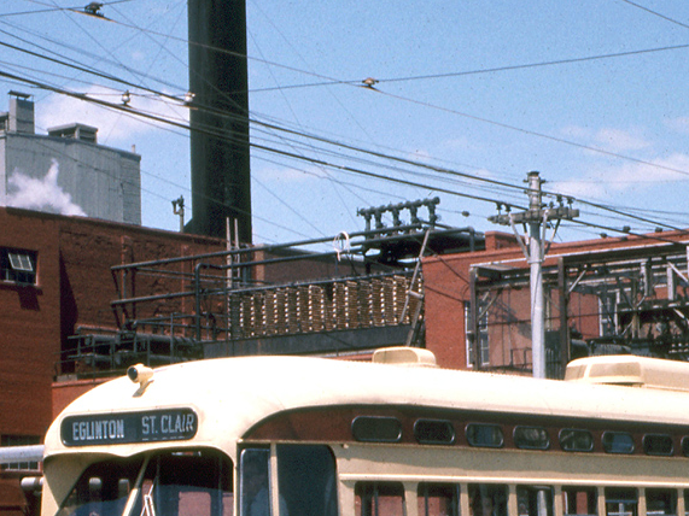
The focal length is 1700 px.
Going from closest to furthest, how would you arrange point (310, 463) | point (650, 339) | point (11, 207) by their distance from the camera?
point (310, 463)
point (650, 339)
point (11, 207)

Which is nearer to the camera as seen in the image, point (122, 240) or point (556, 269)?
point (556, 269)

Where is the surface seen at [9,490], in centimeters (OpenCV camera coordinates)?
(-949, 657, 4812)

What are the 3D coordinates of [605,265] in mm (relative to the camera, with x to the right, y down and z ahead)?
(6766, 203, 44192)

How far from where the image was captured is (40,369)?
2008 inches

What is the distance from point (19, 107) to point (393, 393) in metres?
55.7

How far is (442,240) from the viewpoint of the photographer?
5926 centimetres

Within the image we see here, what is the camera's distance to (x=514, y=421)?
1501 centimetres

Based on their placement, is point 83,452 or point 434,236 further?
point 434,236

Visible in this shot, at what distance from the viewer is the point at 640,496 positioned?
16124 millimetres

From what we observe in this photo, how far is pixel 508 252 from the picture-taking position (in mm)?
48366

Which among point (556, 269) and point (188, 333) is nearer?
point (556, 269)

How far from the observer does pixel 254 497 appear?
13.0 meters

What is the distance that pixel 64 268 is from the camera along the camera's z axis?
2087 inches

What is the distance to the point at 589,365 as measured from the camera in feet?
57.0

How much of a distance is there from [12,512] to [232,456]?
1452 inches

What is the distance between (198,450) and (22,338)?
38.4 metres

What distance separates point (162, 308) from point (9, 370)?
8.31 m

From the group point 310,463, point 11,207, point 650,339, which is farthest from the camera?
point 11,207

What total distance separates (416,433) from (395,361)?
1629 millimetres

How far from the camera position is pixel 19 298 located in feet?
166

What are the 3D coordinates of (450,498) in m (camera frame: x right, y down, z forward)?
(0.90, 2.04, 14.34)

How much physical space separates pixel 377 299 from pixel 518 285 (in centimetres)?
700
